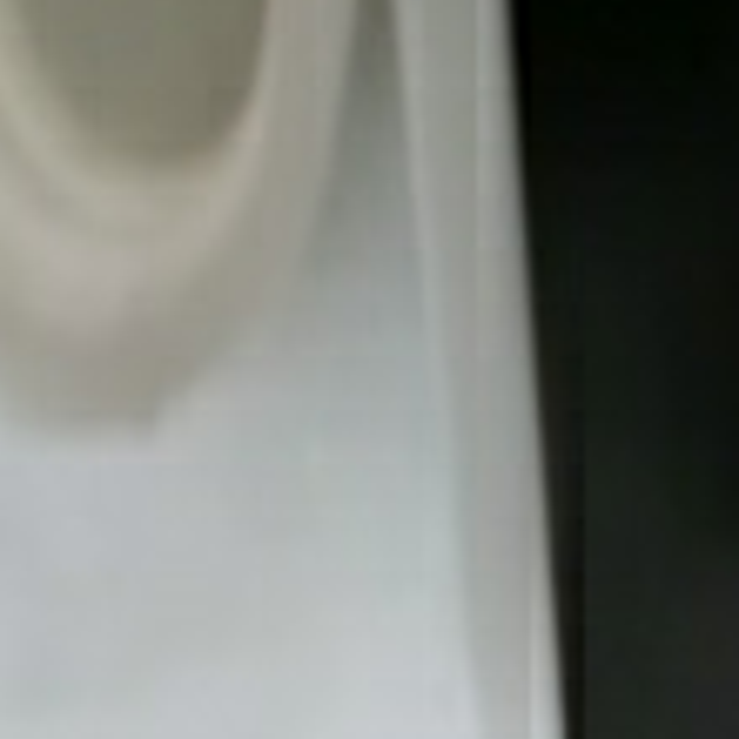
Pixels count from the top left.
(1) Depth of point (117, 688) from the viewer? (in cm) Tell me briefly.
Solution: The camera is separated from point (117, 688) by 10.8 centimetres.
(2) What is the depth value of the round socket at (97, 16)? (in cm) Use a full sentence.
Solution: The picture puts the round socket at (97, 16) at a depth of 9.7 centimetres.
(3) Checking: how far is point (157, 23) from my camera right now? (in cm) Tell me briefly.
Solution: The picture puts point (157, 23) at a depth of 9.7 centimetres.
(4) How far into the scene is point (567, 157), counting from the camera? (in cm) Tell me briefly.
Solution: The distance between the lens and point (567, 157) is 10.0 centimetres.
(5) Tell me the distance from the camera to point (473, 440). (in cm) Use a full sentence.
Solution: The distance from the camera to point (473, 440) comes out to 10.4 centimetres.
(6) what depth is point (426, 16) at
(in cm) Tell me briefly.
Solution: In camera coordinates, point (426, 16) has a depth of 9.7 centimetres.
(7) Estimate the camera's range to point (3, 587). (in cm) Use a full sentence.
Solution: Relative to the camera, point (3, 587) sits at a depth of 10.6 centimetres.
